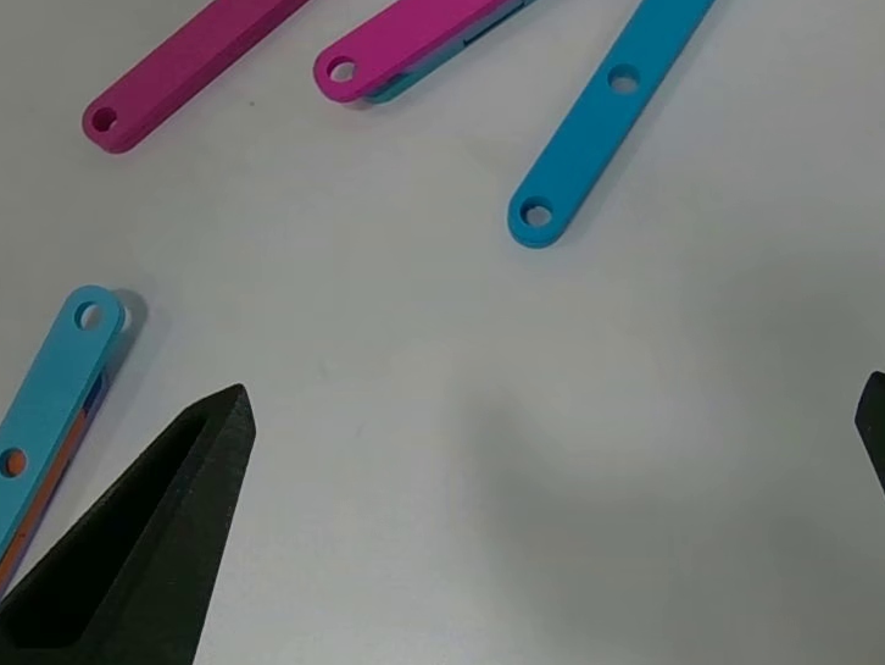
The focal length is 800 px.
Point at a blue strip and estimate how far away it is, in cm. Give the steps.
Location: (653, 39)
Endpoints: (583, 93), (632, 125)
Apparent span = √((632 − 583)² + (125 − 93)²) = 59 px
Real span ≈ 1.8 cm
Distance from the camera = focal length × real span / apparent span = 800 × 1.8 / 59 = 24.4 cm
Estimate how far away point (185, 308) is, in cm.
25.3
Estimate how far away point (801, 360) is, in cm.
22.6
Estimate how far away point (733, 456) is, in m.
0.22
